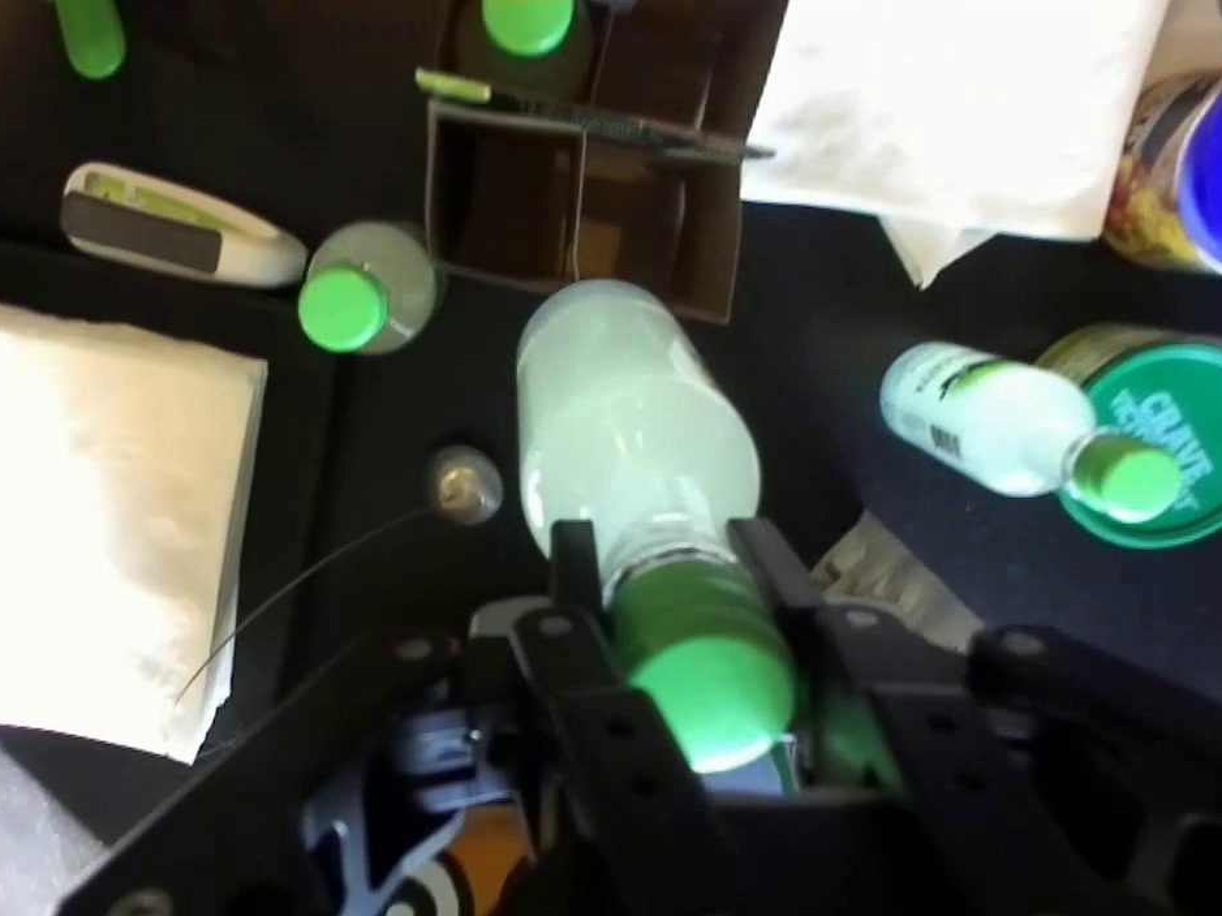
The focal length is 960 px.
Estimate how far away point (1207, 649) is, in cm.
49.9
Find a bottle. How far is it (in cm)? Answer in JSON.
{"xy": [981, 408], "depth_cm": 37.3}
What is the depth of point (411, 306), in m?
0.353
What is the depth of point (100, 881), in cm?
8.4
